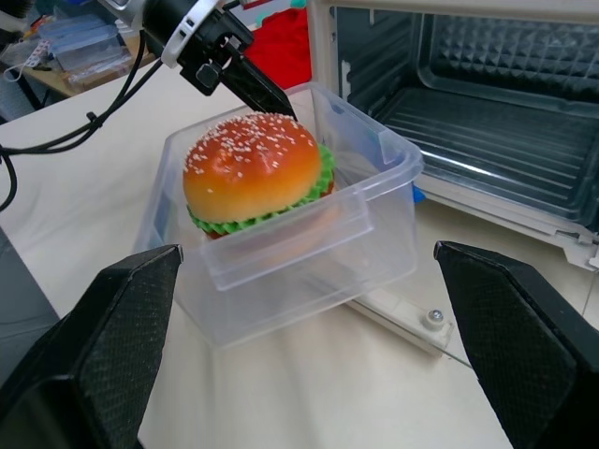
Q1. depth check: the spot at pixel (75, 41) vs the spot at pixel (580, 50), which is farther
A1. spot at pixel (75, 41)

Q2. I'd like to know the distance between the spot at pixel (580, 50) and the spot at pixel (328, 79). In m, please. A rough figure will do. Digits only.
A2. 0.26

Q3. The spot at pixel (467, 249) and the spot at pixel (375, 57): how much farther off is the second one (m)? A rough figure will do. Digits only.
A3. 0.29

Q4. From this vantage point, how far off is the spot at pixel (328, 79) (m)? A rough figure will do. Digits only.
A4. 0.34

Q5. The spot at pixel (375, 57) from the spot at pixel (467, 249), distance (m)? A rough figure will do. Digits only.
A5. 0.34

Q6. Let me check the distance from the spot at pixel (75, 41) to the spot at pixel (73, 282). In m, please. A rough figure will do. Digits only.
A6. 1.09

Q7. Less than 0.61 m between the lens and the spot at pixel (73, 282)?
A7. yes

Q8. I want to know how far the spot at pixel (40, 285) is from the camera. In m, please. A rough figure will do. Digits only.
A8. 0.35

